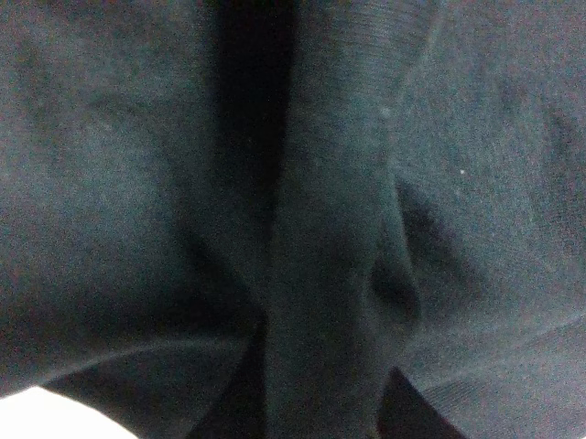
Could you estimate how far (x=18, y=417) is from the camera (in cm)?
12.2

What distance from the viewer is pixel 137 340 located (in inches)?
4.32

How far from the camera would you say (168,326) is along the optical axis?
0.110 m

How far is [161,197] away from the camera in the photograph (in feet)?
0.340

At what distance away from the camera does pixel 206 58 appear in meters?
0.096

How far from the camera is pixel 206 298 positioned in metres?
0.113

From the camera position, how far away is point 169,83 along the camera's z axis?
0.097 m

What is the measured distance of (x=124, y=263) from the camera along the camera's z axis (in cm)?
10.4
